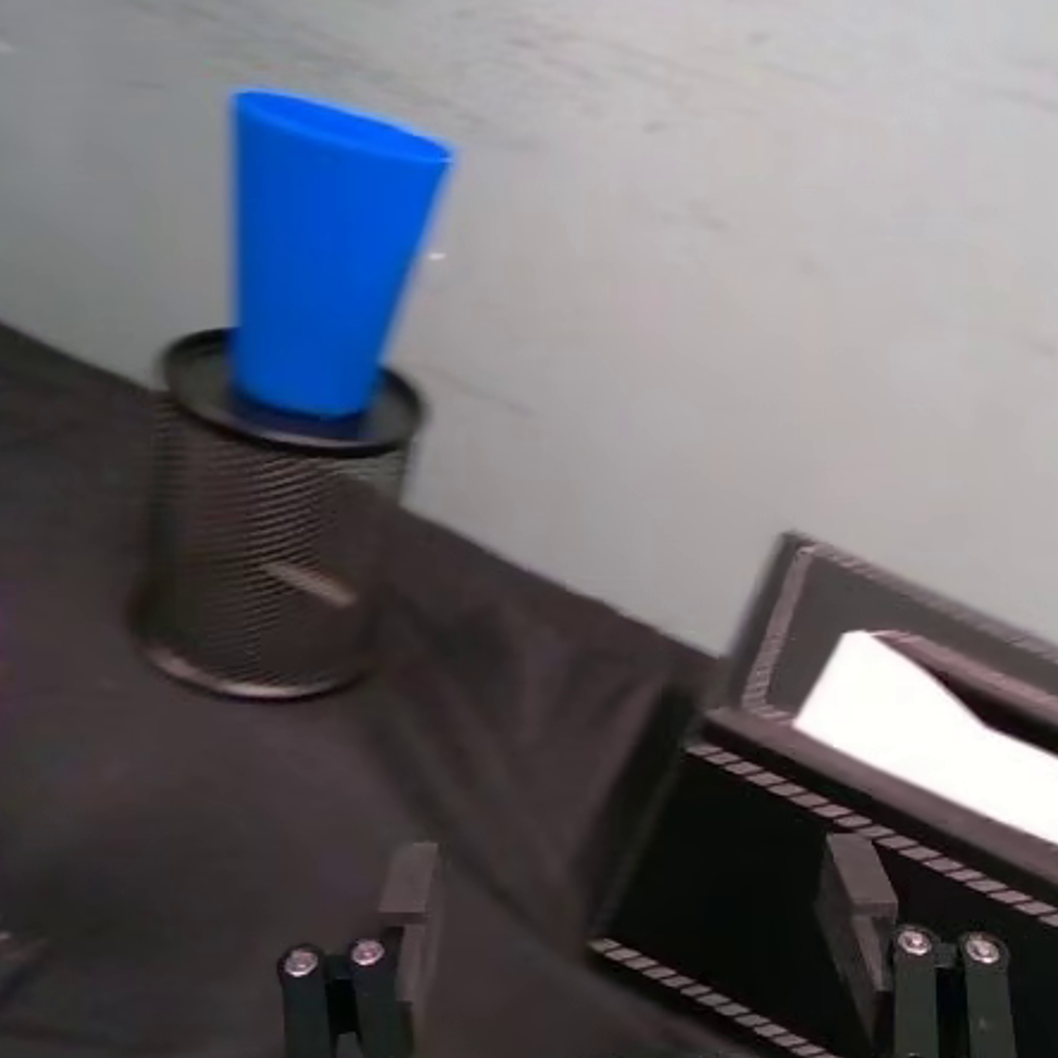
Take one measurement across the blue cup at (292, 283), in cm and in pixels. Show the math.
Actual size ≈ 9.6 cm
Opposite edges: (256, 396), (349, 110)
Size in pixels = sqrt((349 - 256)^2 + (396 - 110)^2) = 301 px
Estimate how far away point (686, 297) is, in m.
0.67
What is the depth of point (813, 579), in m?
0.29
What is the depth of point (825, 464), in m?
0.69
